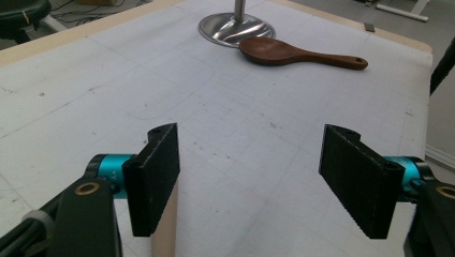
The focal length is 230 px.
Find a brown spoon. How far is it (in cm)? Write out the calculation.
Position in the image: (266, 50)
Edge pixels: (238, 46), (364, 67)
Size in the image = √((364 - 238)² + (67 - 46)²) = 128 px
Actual size ≈ 21.1 cm
Depth = focal length · actual size / size in the image = 230 · 21.1 / 128 = 37.9 cm
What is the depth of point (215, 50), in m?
0.388
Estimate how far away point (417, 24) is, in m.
2.423
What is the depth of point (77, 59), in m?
0.339
